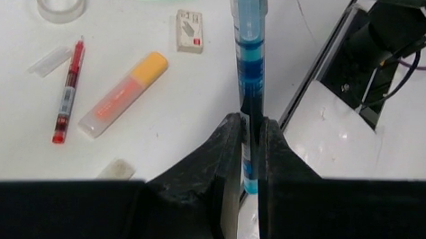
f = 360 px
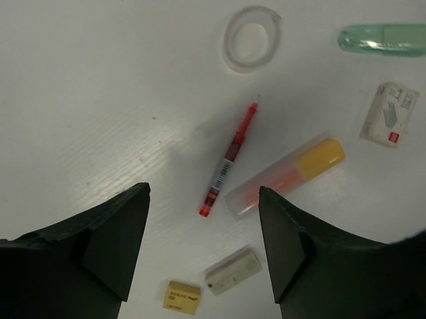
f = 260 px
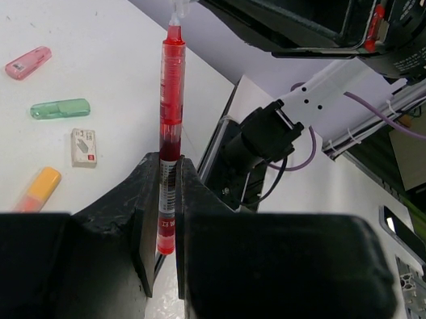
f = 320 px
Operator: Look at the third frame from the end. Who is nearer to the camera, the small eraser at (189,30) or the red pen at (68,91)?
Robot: the red pen
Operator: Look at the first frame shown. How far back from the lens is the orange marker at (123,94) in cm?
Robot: about 37.5 cm
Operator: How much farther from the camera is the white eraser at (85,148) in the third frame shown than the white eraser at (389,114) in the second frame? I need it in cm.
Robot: 19.7 cm
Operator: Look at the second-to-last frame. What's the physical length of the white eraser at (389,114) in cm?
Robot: about 5.5 cm
